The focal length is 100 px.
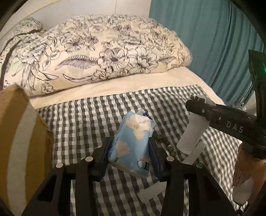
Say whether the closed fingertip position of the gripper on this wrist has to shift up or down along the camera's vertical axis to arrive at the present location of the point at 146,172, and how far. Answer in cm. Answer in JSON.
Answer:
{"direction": "down", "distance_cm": 2.7}

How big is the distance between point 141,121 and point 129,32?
44.4 centimetres

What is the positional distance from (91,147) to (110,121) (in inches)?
2.91

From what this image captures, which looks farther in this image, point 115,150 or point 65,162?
point 65,162

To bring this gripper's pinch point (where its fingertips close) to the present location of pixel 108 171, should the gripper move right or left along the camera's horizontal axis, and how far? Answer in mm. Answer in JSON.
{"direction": "left", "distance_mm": 36}

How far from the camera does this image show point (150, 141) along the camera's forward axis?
0.357 feet

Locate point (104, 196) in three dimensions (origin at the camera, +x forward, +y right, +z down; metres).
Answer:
(0.128, -0.041, 0.139)

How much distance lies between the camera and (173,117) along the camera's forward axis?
0.246 m

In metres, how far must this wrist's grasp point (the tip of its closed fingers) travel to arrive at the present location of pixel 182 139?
0.096

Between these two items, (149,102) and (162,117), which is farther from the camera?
(149,102)

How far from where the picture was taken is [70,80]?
269 mm

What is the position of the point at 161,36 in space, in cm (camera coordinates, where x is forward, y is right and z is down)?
(37.3, 15.6, -37.8)

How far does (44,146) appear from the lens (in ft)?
0.432

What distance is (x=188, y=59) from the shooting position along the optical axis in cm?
45.3

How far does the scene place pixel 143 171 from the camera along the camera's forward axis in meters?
0.094

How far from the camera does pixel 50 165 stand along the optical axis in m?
0.140

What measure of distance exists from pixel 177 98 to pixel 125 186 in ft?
0.888

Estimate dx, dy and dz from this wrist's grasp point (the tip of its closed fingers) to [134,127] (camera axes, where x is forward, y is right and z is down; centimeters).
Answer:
(-1.1, 0.6, -1.9)

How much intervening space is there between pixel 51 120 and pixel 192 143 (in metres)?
0.318

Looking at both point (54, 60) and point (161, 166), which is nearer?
point (161, 166)

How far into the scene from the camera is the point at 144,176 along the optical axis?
0.095 metres

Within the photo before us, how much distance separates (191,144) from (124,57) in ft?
1.014

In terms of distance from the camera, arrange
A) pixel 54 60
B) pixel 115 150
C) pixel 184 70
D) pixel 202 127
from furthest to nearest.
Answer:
1. pixel 184 70
2. pixel 54 60
3. pixel 202 127
4. pixel 115 150

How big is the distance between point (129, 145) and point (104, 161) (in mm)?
32

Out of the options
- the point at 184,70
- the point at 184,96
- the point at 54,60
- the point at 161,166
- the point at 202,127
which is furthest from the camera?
the point at 184,70

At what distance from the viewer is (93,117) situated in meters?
0.236

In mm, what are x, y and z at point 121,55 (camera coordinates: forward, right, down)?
(298, -26, -192)
